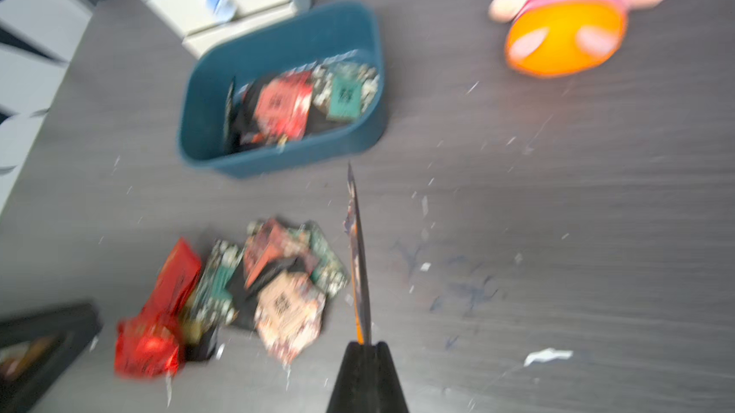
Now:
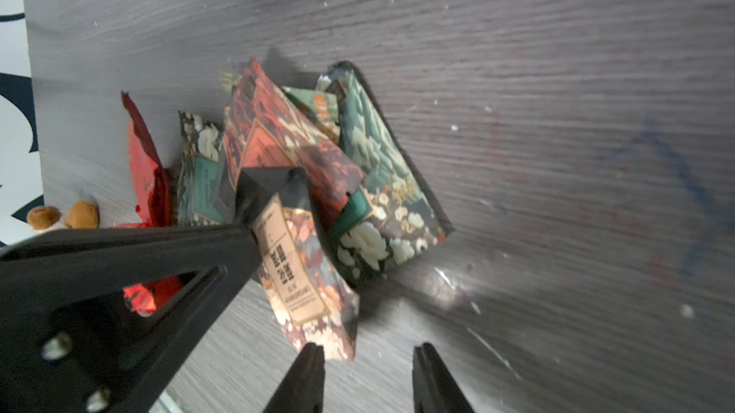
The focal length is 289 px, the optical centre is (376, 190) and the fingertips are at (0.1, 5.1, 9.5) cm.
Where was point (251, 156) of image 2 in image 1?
[265, 257]
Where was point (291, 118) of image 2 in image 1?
[289, 240]
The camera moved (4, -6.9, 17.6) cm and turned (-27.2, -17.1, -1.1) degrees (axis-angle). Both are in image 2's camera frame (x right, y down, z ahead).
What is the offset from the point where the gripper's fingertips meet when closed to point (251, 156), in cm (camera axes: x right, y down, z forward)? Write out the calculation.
Same point in image 1: (265, 257)
Lens distortion: small
Without the rotation = (265, 257) rotated by (27.2, 17.1, 1.1) degrees = (357, 115)
Shift in x = 357 - 251 = 106 px
Pixels from centre = 357 - 376 = -19 px
Depth = (focal length · move right - pixels from centre · move ahead) / shift = (289 · 4 - (-19) · 17.6) / 106 = (1156 - (-334.4)) / 106 = 1490.4 / 106 = 14.1 cm
Right of the camera = (x - centre x) · depth / focal length = (251 - 376) · 14.1 / 289 = -6.1 cm
Down from the camera = (y - centre y) · depth / focal length = (156 - 190) · 14.1 / 289 = -1.7 cm
From the fingertips = (right, down, depth) - fingertips = (-6.1, -1.7, 14.1) - (0.1, 5.1, 9.5) = (-6.2, -6.8, 4.6) cm
Would closing now pinch that exact spot? no
